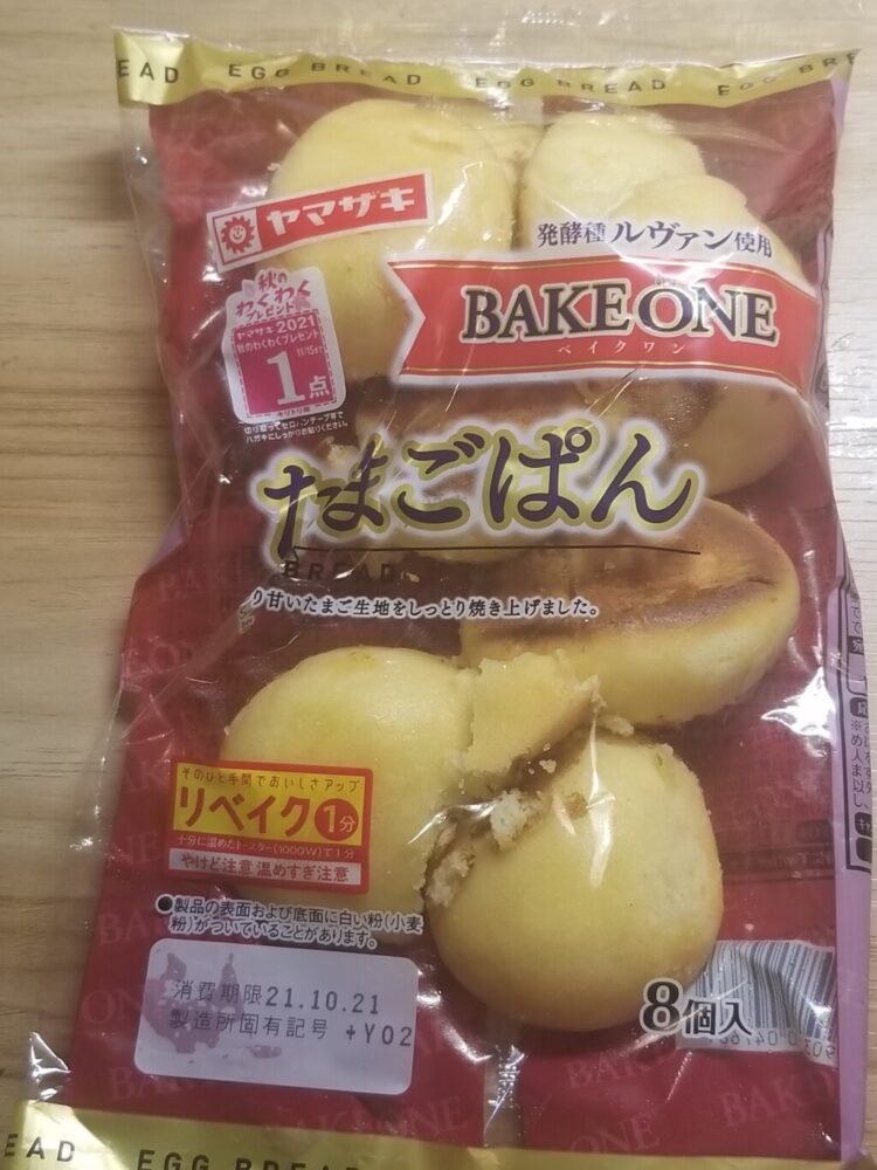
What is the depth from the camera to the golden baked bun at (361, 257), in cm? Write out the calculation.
Edge pixels: (512, 162), (337, 342)
True span parallel to the image plane ≈ 6.2 cm
Span in the image = √((512 - 337)² + (342 - 162)²) = 251 px
Focal length ≈ 880 px
Distance from the camera = focal length × true span / span in the image = 880 × 6.2 / 251 = 21.7 cm
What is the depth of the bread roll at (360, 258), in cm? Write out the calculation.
Edge pixels: (381, 98), (381, 376)
True span parallel to the image plane ≈ 6.8 cm
Span in the image = 376 - 98 = 278 px
Distance from the camera = focal length × true span / span in the image = 880 × 6.8 / 278 = 21.5 cm
